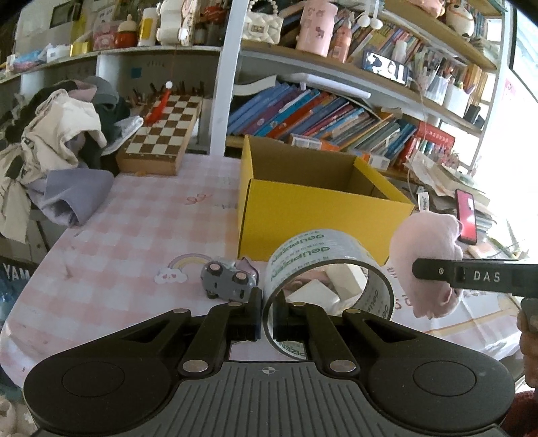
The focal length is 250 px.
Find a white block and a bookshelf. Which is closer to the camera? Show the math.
White block: at (314, 293), depth ≈ 27.1 cm
Bookshelf: at (320, 66), depth ≈ 59.0 cm
Depths: 27.1 < 59.0
Closer: white block
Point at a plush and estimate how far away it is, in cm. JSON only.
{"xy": [426, 234], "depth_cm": 20.7}
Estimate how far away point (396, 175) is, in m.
0.75
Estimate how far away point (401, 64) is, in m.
0.55
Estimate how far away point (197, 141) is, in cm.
69.7
